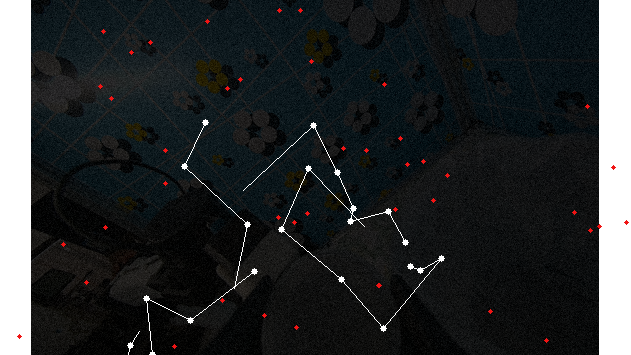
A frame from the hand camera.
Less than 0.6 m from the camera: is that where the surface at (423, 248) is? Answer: yes
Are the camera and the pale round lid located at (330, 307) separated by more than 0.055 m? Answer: yes
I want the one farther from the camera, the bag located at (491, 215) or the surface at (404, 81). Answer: the surface at (404, 81)
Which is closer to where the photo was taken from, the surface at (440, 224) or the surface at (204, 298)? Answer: the surface at (204, 298)
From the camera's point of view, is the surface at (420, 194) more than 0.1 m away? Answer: yes
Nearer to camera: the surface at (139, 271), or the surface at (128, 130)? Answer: the surface at (139, 271)
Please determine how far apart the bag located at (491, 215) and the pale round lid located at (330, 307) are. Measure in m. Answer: 0.326 m
